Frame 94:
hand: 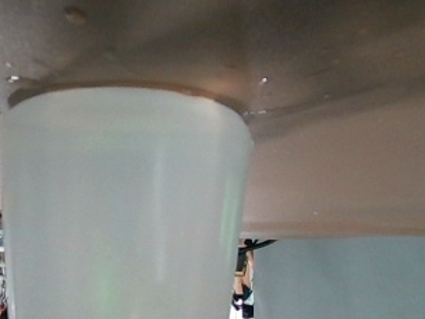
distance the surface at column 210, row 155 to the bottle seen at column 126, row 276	35mm
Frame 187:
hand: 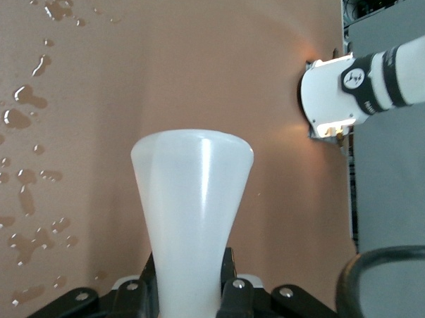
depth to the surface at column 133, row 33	366mm
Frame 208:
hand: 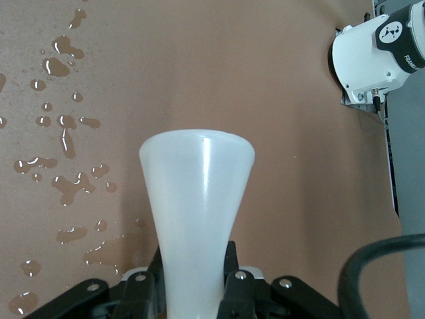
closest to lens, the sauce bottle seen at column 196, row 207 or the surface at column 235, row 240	The sauce bottle seen at column 196, row 207
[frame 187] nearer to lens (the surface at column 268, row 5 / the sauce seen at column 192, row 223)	The sauce seen at column 192, row 223
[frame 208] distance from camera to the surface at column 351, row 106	592mm
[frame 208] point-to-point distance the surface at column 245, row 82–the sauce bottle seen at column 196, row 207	322mm
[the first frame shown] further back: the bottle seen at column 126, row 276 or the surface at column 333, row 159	The surface at column 333, row 159
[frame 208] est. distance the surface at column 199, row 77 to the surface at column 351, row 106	405mm
